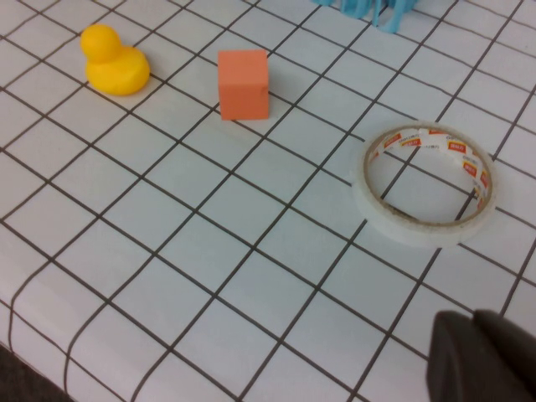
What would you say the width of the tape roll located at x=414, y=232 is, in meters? 0.091 m
